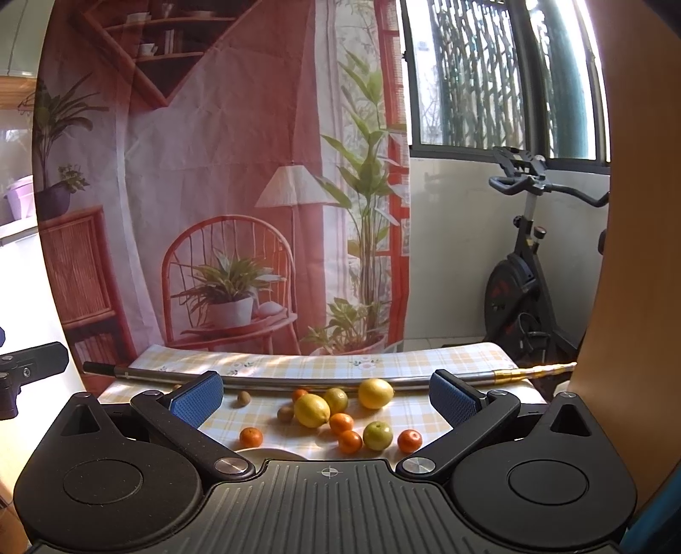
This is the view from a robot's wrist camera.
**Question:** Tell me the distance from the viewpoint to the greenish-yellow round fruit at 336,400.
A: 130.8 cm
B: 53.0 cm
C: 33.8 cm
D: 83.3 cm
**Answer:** B

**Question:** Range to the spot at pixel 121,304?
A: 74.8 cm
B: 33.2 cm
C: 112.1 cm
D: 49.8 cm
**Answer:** A

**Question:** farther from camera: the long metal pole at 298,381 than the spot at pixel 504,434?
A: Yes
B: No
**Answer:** A

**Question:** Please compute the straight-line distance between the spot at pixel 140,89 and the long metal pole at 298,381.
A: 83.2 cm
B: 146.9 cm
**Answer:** A

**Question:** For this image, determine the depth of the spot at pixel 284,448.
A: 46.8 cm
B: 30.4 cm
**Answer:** A

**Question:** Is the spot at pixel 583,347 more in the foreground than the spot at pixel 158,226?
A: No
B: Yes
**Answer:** B

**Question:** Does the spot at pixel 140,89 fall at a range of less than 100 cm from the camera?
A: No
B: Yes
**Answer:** B

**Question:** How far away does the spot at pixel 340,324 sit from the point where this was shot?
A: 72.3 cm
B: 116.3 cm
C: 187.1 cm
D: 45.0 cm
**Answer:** B

